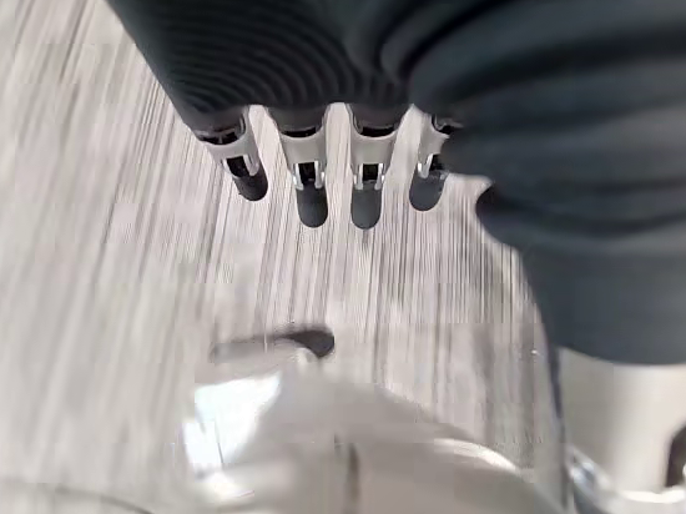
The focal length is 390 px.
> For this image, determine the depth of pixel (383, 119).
I'd say 117 mm.
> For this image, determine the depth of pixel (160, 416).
I'd say 522 mm.
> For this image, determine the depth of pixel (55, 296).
I'd say 558 mm.
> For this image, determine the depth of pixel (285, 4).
I'd say 66 mm.
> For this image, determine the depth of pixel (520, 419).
I'd say 564 mm.
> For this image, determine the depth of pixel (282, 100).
I'd say 91 mm.
